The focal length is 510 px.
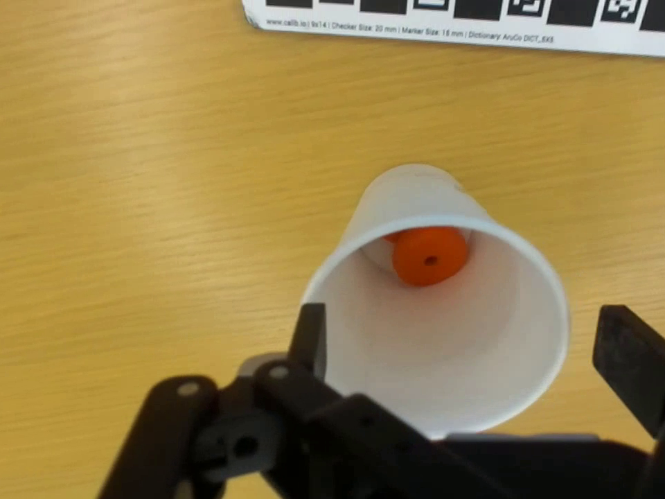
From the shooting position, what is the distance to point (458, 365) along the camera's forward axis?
0.208 meters

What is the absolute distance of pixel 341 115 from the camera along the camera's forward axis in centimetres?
24.3

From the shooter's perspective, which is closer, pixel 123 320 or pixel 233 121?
pixel 233 121

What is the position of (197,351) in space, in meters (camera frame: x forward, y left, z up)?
(0.308, 0.080, -0.060)

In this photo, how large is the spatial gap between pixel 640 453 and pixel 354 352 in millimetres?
126

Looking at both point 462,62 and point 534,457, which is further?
point 462,62

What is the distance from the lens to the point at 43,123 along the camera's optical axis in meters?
0.257

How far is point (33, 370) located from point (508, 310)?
0.287 metres

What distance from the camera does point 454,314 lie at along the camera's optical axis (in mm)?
232

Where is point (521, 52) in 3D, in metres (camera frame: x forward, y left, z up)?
(0.223, -0.085, 0.088)

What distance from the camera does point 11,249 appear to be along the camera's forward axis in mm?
289

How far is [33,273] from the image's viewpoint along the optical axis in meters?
0.294

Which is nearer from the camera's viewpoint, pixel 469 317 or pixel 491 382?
pixel 491 382

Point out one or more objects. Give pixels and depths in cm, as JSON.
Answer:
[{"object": "orange disc", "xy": [431, 254], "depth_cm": 24.5}]

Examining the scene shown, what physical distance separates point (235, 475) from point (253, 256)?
0.559 feet

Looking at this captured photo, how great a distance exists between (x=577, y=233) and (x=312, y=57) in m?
0.160

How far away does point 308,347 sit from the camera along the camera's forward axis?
0.422 ft

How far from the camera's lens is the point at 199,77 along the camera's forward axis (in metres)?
0.241
